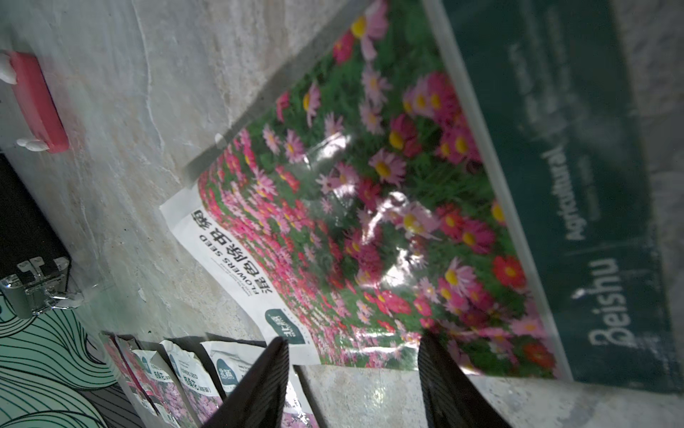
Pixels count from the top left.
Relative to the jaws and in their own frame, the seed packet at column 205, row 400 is 14.3 cm left, 17.5 cm down and 7.1 cm forward.
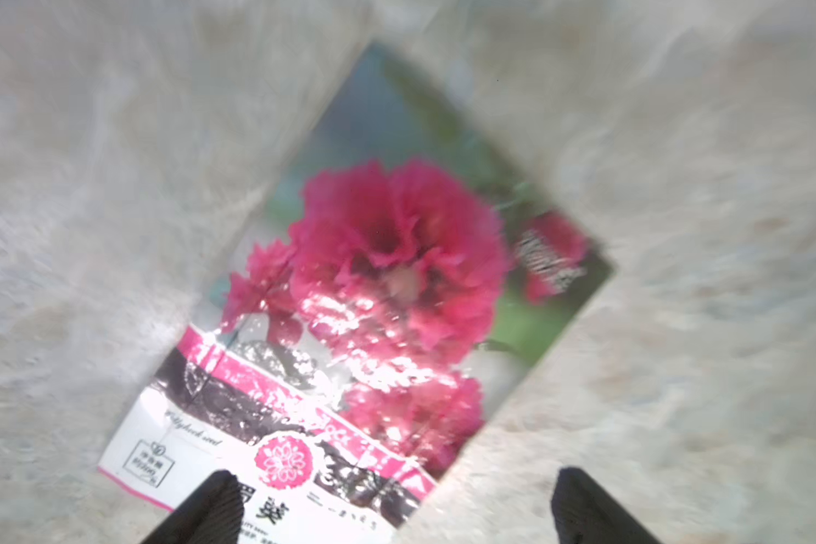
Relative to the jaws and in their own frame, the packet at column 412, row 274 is 0.6 cm right, 2.9 cm up and 5.3 cm forward.
